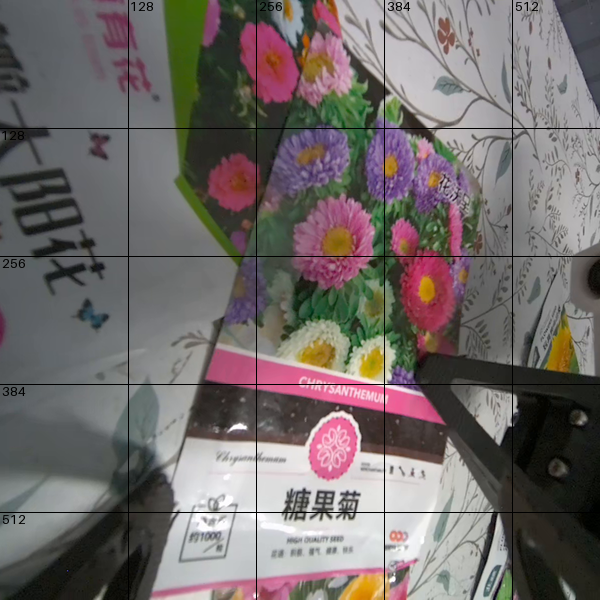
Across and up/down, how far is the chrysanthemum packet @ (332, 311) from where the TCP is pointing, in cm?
right 0.1 centimeters, up 2.4 centimeters
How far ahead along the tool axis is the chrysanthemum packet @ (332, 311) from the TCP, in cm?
5.4 centimeters
